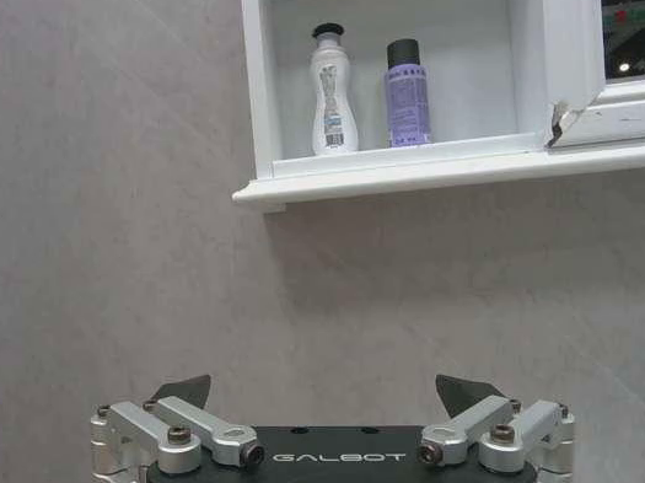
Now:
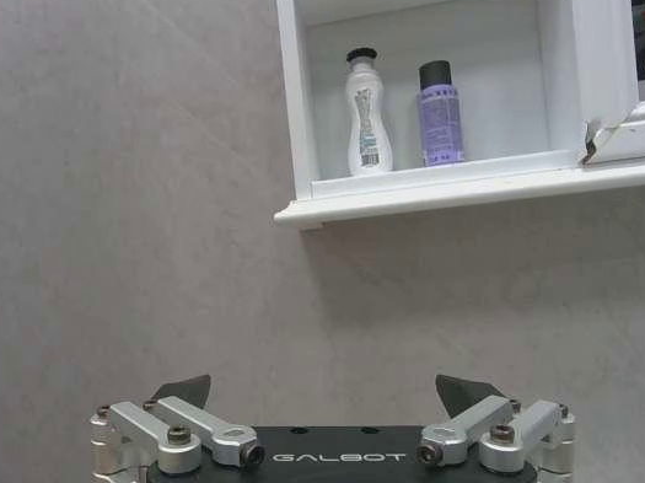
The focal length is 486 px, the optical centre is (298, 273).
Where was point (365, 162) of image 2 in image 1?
[329, 143]
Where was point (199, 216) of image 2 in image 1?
[158, 198]
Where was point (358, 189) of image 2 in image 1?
[320, 169]
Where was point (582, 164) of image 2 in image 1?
[548, 147]
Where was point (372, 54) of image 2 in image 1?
[339, 30]
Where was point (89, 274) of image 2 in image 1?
[41, 257]
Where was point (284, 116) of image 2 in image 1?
[248, 94]
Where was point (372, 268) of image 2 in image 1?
[337, 253]
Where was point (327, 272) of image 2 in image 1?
[291, 257]
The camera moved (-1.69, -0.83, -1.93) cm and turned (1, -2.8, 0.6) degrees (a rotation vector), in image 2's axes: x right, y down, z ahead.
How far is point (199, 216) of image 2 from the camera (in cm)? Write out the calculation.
Match in image 1: (158, 198)
Lens distortion: small
Without the rotation = (158, 198) rotated by (-1, 2.8, -0.6) degrees = (183, 209)
Shift in x = 183 − 199 = -16 px
Pixels from centre = 183 − 298 = -115 px
Depth = (focal length × move right − pixels from centre × move ahead) / shift = (486 × (-1.69) − (-115) × (-1.93)) / (-16) = (-821.34 − 221.95) / (-16) = -1043.29 / (-16) = 65.2 cm
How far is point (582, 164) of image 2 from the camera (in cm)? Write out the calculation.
Match in image 1: (548, 147)
Lens distortion: small
Without the rotation = (548, 147) rotated by (-1, 2.8, -0.6) degrees = (576, 150)
Shift in y = 150 − 164 = -14 px
Pixels from centre = 150 − 273 = -123 px
Depth = (focal length × move down − pixels from centre × move ahead) / shift = (486 × (-0.83) − (-123) × (-1.93)) / (-14) = (-403.38 − 237.39) / (-14) = -640.77 / (-14) = 45.8 cm
